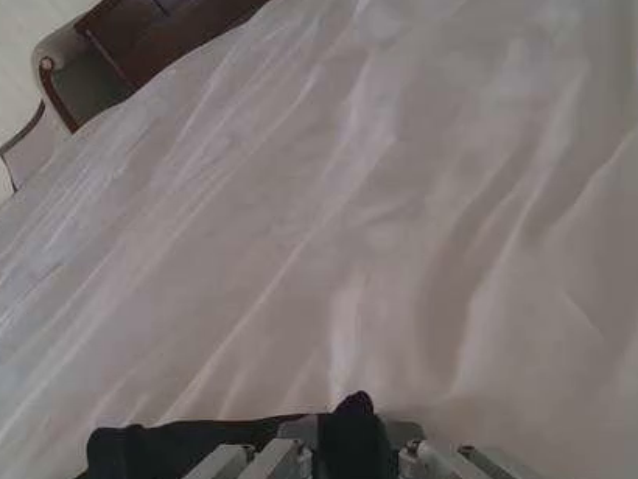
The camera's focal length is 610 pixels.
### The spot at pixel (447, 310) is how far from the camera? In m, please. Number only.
0.241

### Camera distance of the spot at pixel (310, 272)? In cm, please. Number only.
34.6

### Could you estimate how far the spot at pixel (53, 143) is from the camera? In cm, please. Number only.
351.8

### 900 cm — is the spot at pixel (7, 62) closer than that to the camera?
yes

